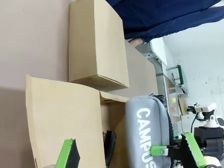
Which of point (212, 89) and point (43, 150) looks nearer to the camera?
point (43, 150)

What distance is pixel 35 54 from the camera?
35.2 centimetres

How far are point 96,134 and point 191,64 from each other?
3.538 m

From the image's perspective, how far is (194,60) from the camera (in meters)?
3.430

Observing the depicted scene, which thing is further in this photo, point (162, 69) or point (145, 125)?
point (162, 69)

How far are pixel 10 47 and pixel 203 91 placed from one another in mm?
3577

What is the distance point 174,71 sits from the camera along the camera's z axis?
9.102 feet

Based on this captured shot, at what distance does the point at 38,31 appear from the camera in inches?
14.47

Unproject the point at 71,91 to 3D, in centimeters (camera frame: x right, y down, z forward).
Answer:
(-6.8, 1.1, 29.8)

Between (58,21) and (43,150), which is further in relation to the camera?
(58,21)

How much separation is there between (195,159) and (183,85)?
88.00 inches

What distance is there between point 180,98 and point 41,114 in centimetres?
275.0

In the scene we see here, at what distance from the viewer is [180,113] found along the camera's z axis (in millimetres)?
2420

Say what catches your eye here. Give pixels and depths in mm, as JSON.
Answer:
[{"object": "pencil case", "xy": [146, 137], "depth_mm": 391}, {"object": "smaller closed cardboard box", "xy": [97, 41], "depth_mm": 425}]

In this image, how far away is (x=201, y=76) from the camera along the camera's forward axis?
3.324 metres

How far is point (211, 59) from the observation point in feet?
10.734

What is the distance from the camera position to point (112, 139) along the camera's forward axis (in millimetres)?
489

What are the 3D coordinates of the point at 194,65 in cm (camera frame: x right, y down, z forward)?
(165.8, -39.2, 341.9)
